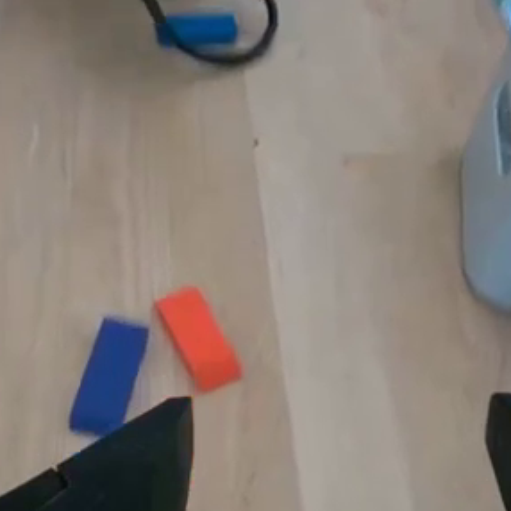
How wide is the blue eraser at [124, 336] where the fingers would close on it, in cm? 2.0 centimeters.
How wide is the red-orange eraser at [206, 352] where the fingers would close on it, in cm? 1.9 centimeters.
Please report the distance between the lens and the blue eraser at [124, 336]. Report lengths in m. 0.244 meters.
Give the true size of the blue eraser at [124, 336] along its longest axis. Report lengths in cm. 4.8 centimeters.
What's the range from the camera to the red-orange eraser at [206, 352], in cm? 24.5 centimeters.
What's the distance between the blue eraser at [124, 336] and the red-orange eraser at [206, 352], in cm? 3.5 centimeters.
